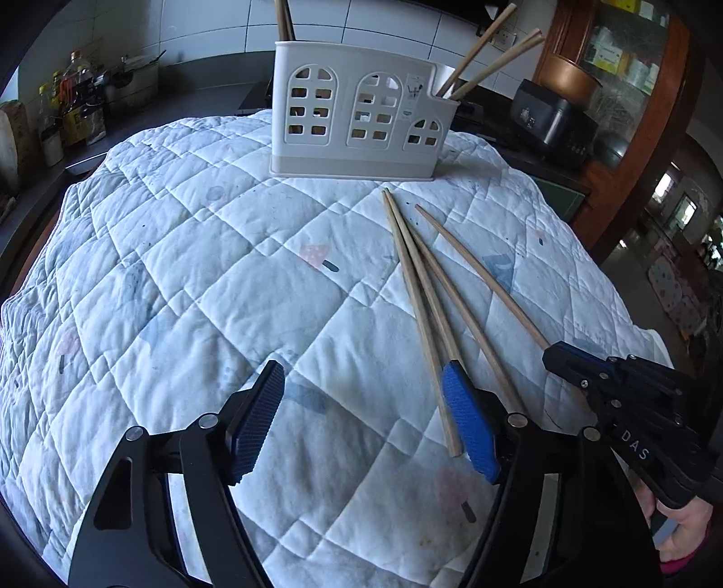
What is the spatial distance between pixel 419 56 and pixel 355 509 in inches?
46.19

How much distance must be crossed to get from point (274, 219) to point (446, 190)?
0.658 feet

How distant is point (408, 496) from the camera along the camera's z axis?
0.11 meters

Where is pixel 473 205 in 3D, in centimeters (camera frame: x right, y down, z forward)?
(12.6, -10.2, 29.7)

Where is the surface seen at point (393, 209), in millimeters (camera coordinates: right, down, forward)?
(27, -77, 249)

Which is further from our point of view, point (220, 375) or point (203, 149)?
point (203, 149)

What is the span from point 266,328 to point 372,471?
98 millimetres

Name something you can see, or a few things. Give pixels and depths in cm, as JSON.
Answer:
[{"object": "black rice cooker", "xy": [555, 122], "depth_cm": 58.9}, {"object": "white utensil holder", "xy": [357, 113], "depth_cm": 22.3}, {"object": "white quilted cloth", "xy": [204, 272], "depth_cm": 17.0}]

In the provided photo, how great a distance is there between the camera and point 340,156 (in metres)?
0.26

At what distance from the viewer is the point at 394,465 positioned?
12.0cm

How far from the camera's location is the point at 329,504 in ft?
0.34

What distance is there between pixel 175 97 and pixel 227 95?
227 mm

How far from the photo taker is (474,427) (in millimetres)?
80

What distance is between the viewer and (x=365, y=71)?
18.8cm

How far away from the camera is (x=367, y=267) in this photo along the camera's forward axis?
20.1 cm

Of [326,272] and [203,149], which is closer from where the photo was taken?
[326,272]

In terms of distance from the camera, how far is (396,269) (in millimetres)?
206

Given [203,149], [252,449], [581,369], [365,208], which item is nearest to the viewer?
[252,449]
